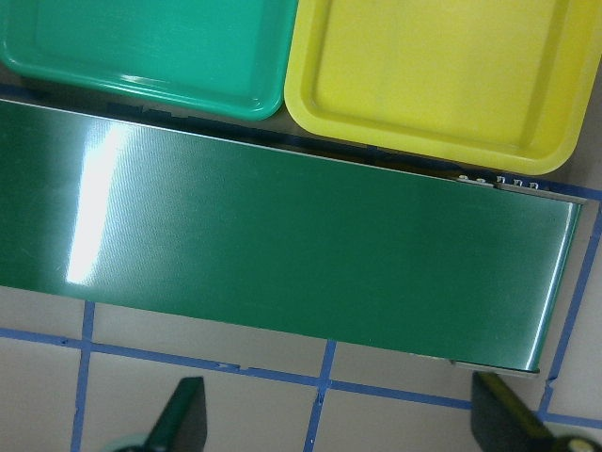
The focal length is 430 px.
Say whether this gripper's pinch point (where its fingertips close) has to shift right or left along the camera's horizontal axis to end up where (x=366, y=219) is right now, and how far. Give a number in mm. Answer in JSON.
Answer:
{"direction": "right", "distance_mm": 38}

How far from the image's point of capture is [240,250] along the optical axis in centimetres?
36.2

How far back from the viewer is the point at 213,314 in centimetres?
37.1

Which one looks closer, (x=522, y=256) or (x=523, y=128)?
(x=522, y=256)

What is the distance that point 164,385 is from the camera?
1.481 ft

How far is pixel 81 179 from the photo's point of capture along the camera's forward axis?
350mm

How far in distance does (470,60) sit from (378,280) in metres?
0.219

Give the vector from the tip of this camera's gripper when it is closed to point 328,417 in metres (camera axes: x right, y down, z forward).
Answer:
(0.013, 0.146, 0.301)

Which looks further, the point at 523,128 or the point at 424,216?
the point at 523,128

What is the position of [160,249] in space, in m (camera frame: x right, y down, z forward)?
(-0.121, 0.021, 0.361)

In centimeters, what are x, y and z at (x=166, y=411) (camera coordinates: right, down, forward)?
(-3.9, 5.3, 12.1)

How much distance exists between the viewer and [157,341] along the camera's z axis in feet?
1.452

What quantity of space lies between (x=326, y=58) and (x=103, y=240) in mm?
250

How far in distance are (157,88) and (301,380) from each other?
1.041ft

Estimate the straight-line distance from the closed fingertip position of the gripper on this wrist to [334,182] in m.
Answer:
0.214

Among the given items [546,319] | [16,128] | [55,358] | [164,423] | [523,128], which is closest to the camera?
[164,423]

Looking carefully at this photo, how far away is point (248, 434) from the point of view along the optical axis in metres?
0.463

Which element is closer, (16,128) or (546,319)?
(16,128)

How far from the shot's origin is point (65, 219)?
355mm

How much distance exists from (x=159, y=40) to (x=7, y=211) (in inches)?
7.67

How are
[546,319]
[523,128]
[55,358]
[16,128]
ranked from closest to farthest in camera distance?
[16,128]
[546,319]
[523,128]
[55,358]

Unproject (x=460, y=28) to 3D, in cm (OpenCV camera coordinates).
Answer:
(13.9, -17.6, 39.3)

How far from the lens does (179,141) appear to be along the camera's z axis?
345mm

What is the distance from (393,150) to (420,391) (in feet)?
0.829

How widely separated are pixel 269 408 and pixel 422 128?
32.4 centimetres

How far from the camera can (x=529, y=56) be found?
398 millimetres

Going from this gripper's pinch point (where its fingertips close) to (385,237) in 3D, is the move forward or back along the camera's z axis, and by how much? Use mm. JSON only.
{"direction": "forward", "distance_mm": 202}
